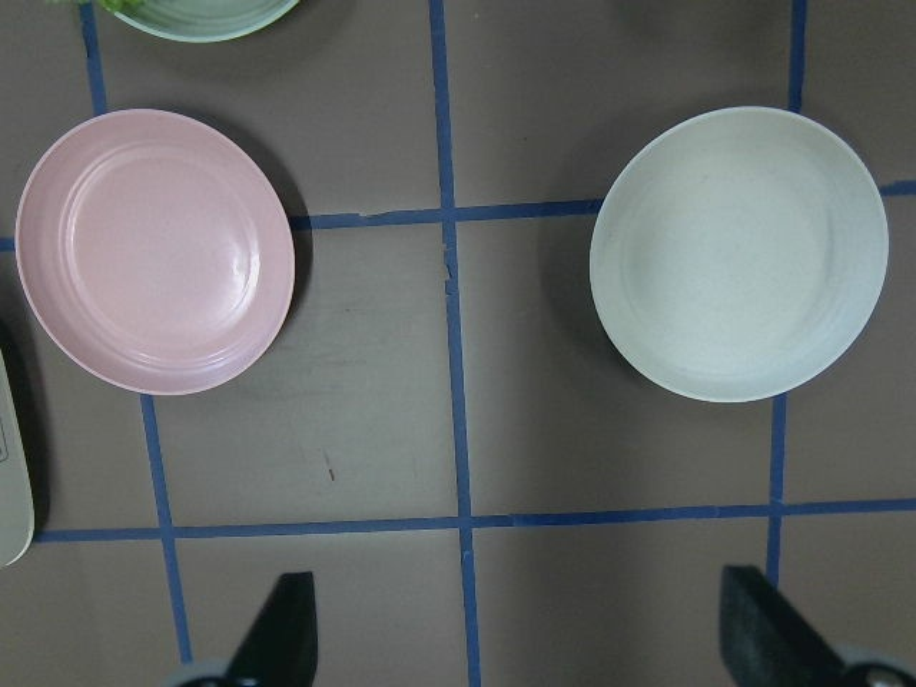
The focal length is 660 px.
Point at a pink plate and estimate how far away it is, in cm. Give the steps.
Pixel: (153, 242)
Edge pixels: (51, 149), (258, 356)
Apparent span = √((258 − 51)² + (356 − 149)²) = 293 px
Physical span ≈ 19.8 cm
Distance from the camera = focal length × physical span ÷ apparent span = 660 × 19.8 ÷ 293 = 44.6 cm
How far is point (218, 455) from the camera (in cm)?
51.7
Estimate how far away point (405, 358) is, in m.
0.496
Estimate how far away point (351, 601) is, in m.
0.538
